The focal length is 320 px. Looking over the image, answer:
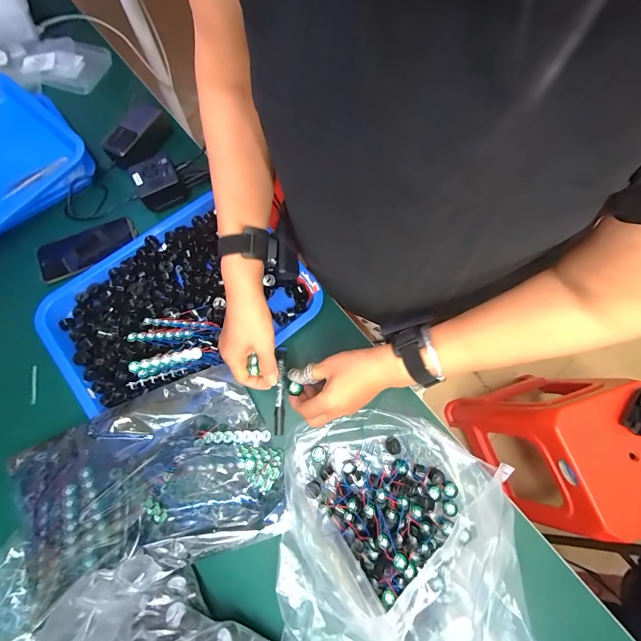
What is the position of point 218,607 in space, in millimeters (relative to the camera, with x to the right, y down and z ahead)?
(-130, 369, 406)

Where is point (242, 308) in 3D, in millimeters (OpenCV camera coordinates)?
(-90, -14, 363)

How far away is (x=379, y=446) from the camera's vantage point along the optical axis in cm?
47.2

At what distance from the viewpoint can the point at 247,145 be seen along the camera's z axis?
329mm

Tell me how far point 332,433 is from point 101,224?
1.781ft

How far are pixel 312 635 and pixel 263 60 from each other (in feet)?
1.959

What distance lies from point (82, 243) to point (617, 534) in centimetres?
122.9

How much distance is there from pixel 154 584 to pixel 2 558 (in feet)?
0.769

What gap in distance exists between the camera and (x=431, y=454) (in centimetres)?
46.4

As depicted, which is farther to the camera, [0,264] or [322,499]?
[0,264]

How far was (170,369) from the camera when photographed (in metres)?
0.458

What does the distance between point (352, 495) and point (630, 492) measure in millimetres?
721

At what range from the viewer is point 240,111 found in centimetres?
31.1

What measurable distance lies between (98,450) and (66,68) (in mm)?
778

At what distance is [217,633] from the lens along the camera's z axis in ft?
1.172

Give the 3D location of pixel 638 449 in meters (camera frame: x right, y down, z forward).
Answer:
(0.726, 0.294, 0.722)

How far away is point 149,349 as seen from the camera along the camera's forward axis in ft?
1.555

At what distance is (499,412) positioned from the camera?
3.295 feet

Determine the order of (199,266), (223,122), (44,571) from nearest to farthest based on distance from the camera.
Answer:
(223,122), (44,571), (199,266)

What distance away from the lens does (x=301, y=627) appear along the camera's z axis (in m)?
0.389

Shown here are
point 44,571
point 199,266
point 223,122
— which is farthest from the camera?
point 199,266

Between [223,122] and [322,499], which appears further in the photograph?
[322,499]

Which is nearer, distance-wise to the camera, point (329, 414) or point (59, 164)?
point (329, 414)
